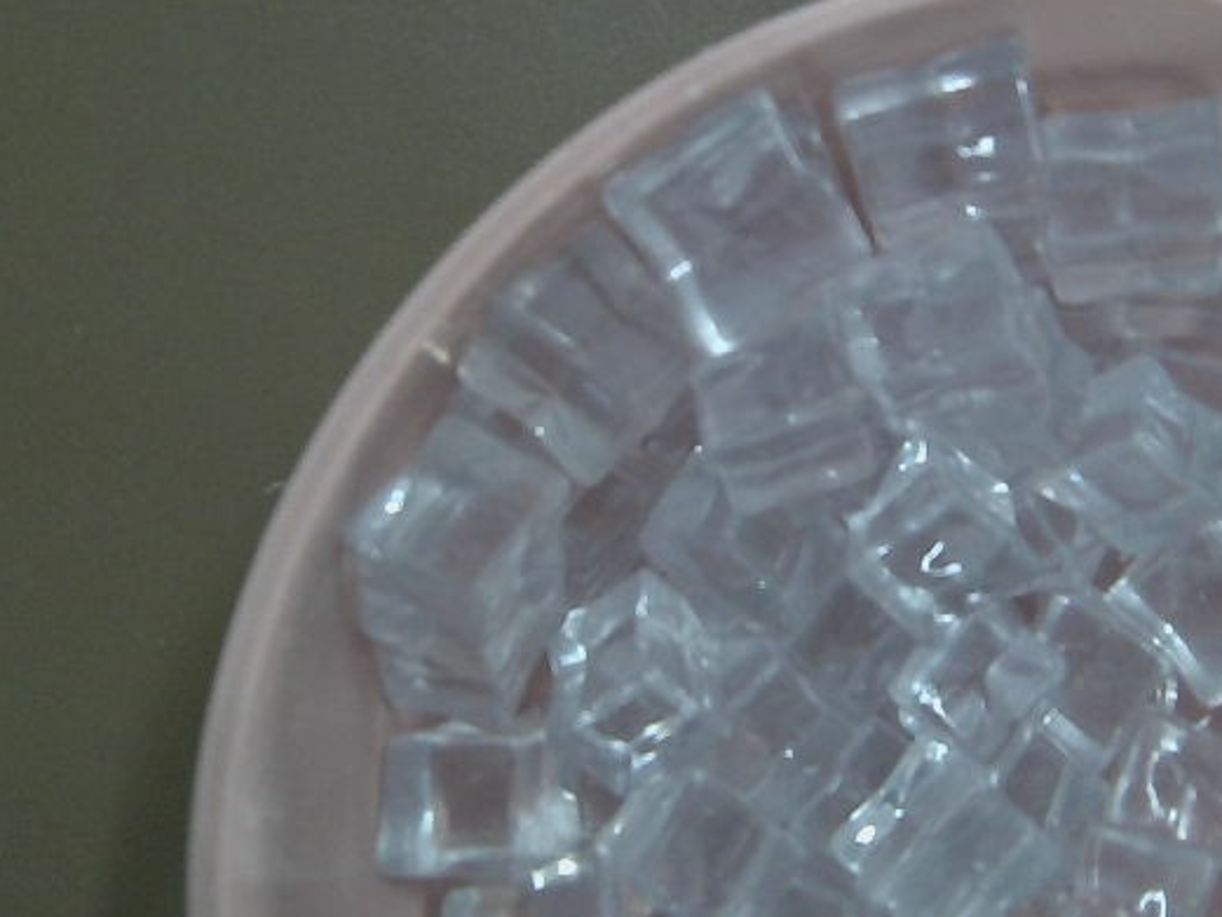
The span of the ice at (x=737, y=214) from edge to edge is 3 cm.
